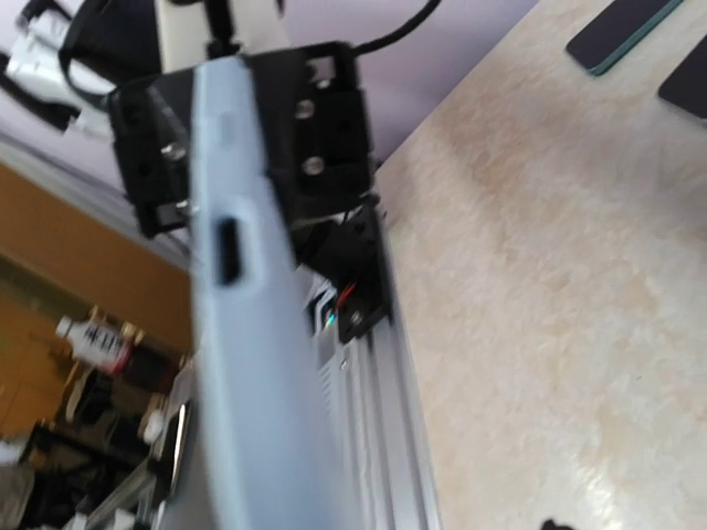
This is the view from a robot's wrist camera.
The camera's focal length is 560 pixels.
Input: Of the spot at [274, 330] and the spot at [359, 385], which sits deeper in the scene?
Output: the spot at [359, 385]
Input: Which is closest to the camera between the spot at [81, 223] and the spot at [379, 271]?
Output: the spot at [379, 271]
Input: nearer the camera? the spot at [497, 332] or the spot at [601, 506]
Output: the spot at [601, 506]
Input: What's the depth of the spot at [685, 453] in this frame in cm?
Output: 24.5 cm
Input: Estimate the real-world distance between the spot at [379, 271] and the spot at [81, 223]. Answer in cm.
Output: 123.4 cm
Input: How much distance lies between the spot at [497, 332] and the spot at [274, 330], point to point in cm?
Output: 35.1 cm
